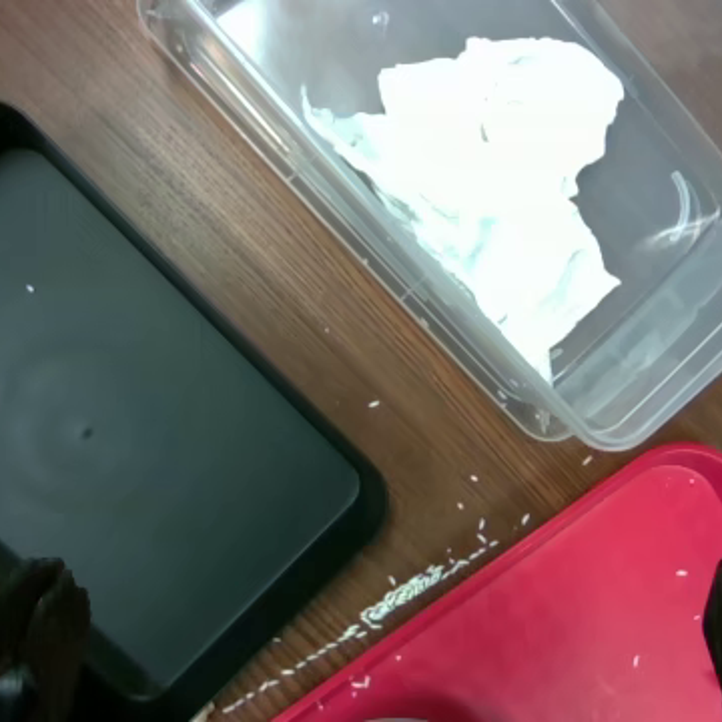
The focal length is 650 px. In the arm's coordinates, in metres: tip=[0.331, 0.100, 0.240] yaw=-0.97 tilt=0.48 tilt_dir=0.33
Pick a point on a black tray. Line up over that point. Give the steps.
Black tray: pixel (57, 404)
Going straight down, the gripper lands at: (328, 428)
Gap right in the picture: about -0.135 m
Gap up in the picture: about 0.012 m
Picture right, in the arm's axes = (cos(yaw), sin(yaw)) = (cos(-0.97), sin(-0.97)) = (0.565, -0.825)
Picture up, in the arm's axes = (-sin(yaw), cos(yaw)) = (0.825, 0.565)
Move = gap right * picture right + gap up * picture up = -0.135 * (0.565, -0.825) + 0.012 * (0.825, 0.565) = (-0.066, 0.118) m
Goal = tip + move = (0.331, 0.100) + (-0.066, 0.118) = (0.265, 0.218) m
Distance to move = sqrt((-0.066)^2 + 0.118^2) = 0.135 m
Lined up already (within 0.02 m)? 0.135 >= 0.02, so no
